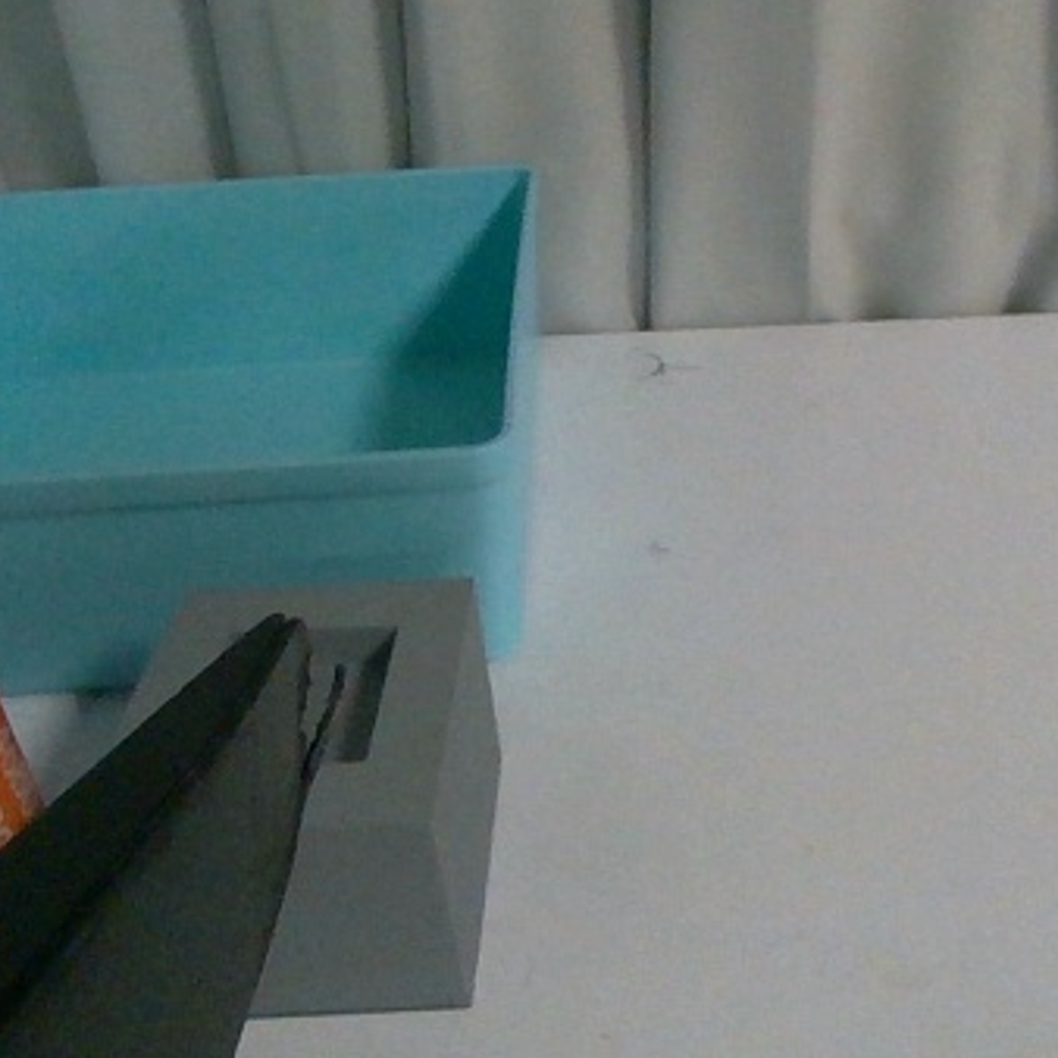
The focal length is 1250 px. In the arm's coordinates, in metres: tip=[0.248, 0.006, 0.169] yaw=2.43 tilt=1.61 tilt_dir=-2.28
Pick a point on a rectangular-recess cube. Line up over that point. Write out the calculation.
Rectangular-recess cube: pixel (364, 837)
Spot straight below the gripper: below the picture
Gap right in the picture ≈ -0.087 m
Gap up in the picture ≈ 0.135 m
Picture right, in the arm's axes = (cos(yaw), sin(yaw)) = (cos(2.43), sin(2.43)) = (-0.757, 0.653)
Picture up, in the arm's axes = (-sin(yaw), cos(yaw)) = (-0.653, -0.757)
Move = gap right × picture right + gap up × picture up = -0.087 × (-0.757, 0.653) + 0.135 × (-0.653, -0.757) = (-0.022, -0.159) m
New position = tip + move = (0.248, 0.006) + (-0.022, -0.159) = (0.226, -0.153) m
Distance to move = √((-0.022)² + (-0.159)²) = 0.161 m
Lined up to begin with (within 0.02 m)? 0.161 ≥ 0.02, so no
